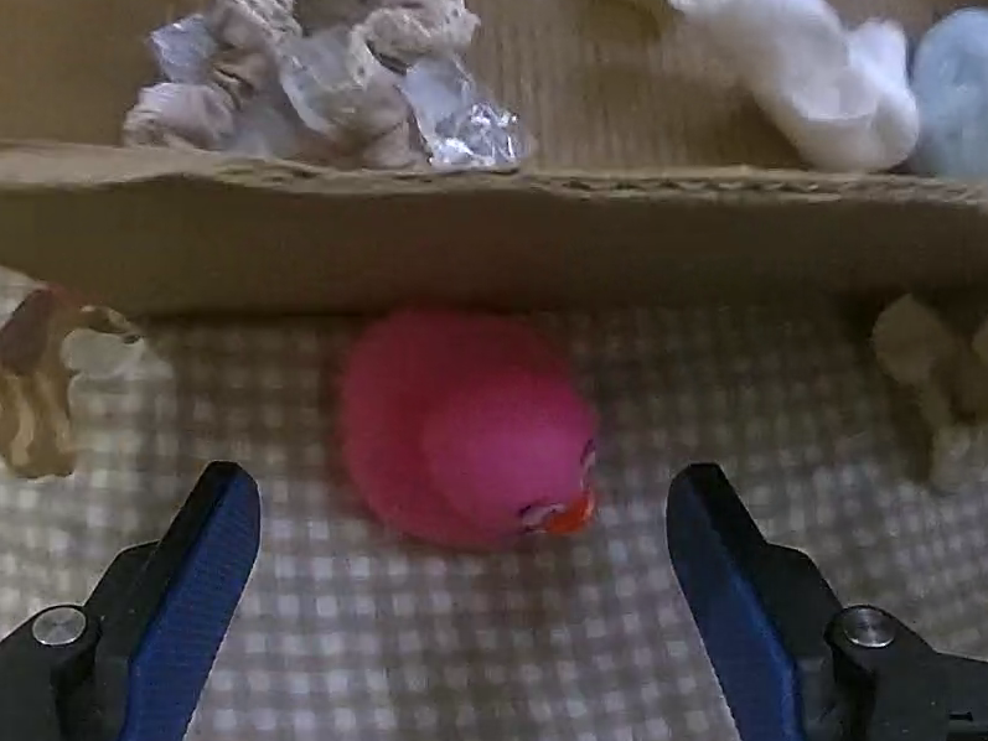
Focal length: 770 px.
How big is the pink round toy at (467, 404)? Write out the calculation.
True span ~ 4.2 cm
Opposite edges: (463, 548), (471, 314)
Span in the image = sqrt((471 - 463)**2 + (548 - 314)**2) = 234 px
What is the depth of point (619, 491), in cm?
14.6
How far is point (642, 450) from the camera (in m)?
0.149
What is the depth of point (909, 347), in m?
0.152
